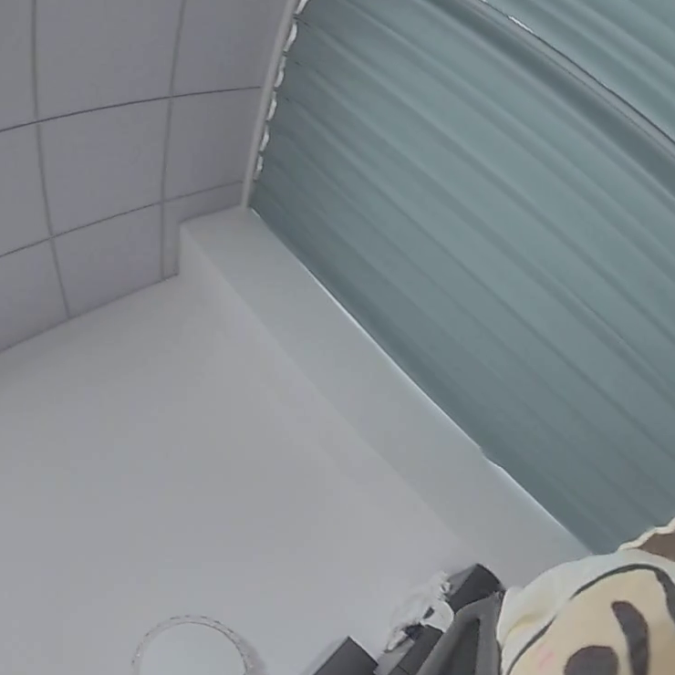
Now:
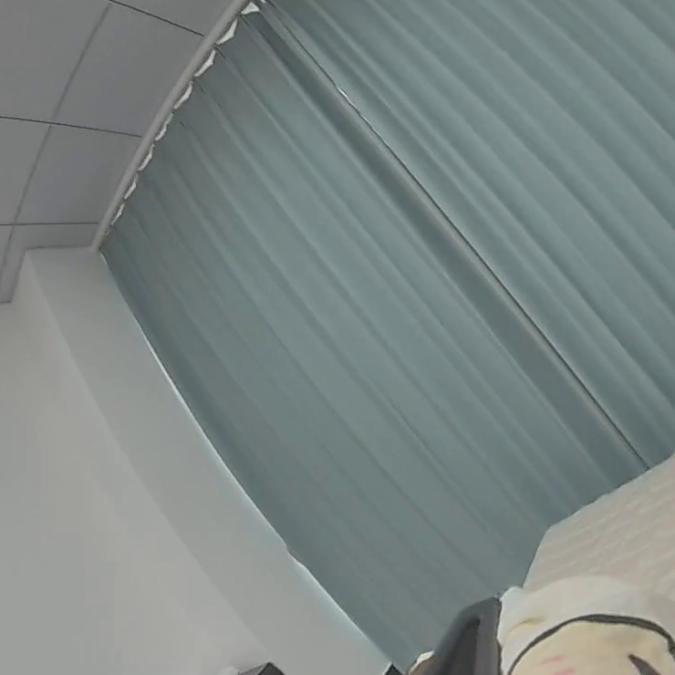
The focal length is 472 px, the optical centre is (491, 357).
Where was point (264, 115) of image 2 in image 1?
[379, 29]
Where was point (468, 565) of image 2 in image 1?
[664, 450]
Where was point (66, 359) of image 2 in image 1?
[243, 312]
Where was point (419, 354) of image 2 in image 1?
[594, 233]
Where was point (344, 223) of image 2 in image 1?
[489, 113]
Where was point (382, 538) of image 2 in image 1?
[577, 431]
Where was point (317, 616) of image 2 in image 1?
[519, 515]
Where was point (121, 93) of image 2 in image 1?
[231, 51]
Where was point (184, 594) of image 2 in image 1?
[389, 508]
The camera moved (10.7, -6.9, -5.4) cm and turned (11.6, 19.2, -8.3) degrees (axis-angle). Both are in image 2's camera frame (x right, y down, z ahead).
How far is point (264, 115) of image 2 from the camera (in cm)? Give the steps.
In image 1: (379, 29)
Lens distortion: too large to triangulate
Depth by eye ~ 176.8 cm
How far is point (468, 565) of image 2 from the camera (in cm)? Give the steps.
In image 1: (664, 450)
Lens distortion: too large to triangulate
Depth by eye ~ 191.5 cm
